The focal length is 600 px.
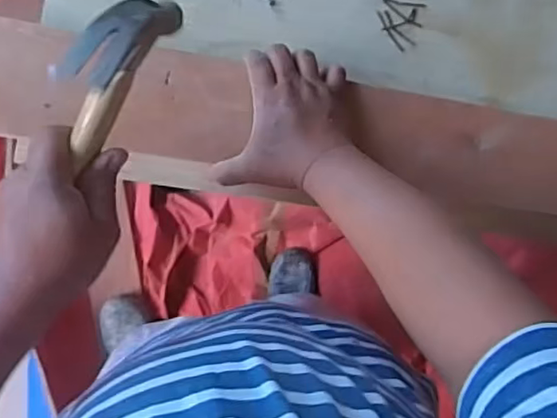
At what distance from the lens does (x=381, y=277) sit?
45.6cm

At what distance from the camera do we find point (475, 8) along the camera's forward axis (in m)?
0.65

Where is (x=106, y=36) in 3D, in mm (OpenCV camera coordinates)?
(-101, -103, 367)

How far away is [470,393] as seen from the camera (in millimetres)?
343

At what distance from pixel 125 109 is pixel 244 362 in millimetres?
292

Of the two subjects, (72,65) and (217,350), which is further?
(217,350)

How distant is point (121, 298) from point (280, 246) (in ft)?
1.15

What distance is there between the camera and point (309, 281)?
135.6 cm

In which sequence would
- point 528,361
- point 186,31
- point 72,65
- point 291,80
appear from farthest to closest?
point 186,31, point 291,80, point 72,65, point 528,361

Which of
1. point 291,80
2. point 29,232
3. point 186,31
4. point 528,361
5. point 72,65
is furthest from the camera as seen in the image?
point 186,31

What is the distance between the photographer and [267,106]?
54.2 centimetres

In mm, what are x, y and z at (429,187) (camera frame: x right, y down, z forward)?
(157, -22, 605)

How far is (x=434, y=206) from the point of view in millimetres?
606

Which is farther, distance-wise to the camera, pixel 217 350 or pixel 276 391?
pixel 217 350

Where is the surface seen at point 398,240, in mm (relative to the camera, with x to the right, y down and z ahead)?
(90, 24, 444)

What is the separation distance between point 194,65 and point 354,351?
30.7 cm

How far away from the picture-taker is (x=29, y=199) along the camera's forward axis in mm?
401

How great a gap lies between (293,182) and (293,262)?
0.82m

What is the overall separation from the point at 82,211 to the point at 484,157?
15.39 inches

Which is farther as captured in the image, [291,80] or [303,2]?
[303,2]

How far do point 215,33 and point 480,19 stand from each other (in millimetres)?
300

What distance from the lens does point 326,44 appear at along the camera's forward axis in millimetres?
620

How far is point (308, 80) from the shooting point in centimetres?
55.7
